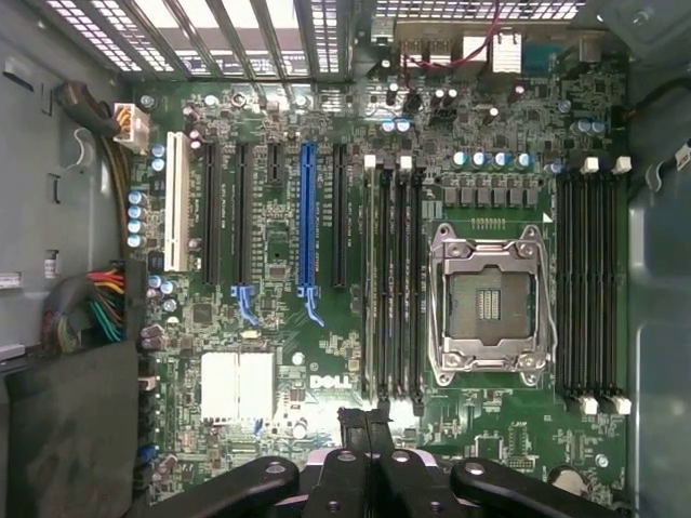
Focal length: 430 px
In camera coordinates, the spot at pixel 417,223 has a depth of 273 mm.
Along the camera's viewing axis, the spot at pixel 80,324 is 222 mm out.
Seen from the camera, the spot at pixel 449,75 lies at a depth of 273 mm.
